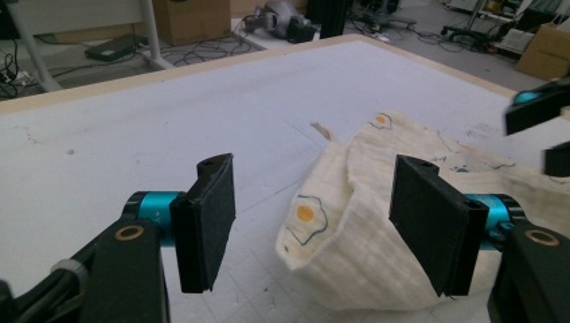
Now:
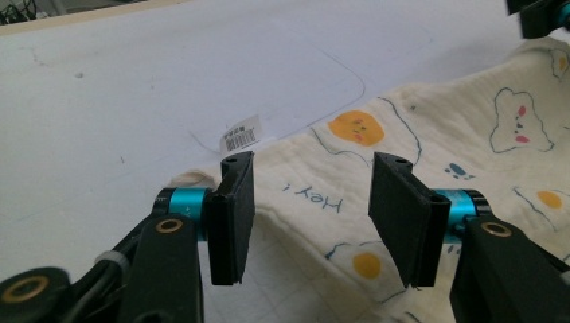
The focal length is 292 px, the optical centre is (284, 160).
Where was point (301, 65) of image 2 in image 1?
[271, 137]
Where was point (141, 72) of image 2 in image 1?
[128, 147]
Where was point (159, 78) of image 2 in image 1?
[144, 153]
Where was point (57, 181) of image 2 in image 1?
[47, 255]
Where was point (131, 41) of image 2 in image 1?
[118, 117]
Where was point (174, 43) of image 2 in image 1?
[158, 119]
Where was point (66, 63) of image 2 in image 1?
[58, 141]
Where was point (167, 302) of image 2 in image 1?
on the gripper
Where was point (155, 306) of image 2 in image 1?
on the gripper
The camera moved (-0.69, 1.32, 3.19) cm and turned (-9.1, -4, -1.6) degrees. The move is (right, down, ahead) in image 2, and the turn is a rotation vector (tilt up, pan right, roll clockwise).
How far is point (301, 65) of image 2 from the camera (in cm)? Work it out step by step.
In image 1: (271, 137)
Lens distortion: small
Corrected for the turn = (271, 137) rotated by (9.1, 4, 1.6) degrees = (293, 89)
Shift in y = 89 - 65 = 24 px
Pixels from centre = 89 - 160 = -71 px
Depth = (focal length · move down - pixels from centre · move ahead) / shift = (292 · 1.32 - (-71) · 3.19) / 24 = (385.44 - (-226.49)) / 24 = 611.93 / 24 = 25.5 cm
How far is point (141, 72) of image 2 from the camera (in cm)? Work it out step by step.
In image 1: (128, 147)
Lens distortion: small
Corrected for the turn = (128, 147) rotated by (9.1, 4, 1.6) degrees = (151, 97)
Shift in y = 97 - 72 = 25 px
Pixels from centre = 97 - 160 = -63 px
Depth = (focal length · move down - pixels from centre · move ahead) / shift = (292 · 1.32 - (-63) · 3.19) / 25 = (385.44 - (-200.97)) / 25 = 586.41 / 25 = 23.5 cm
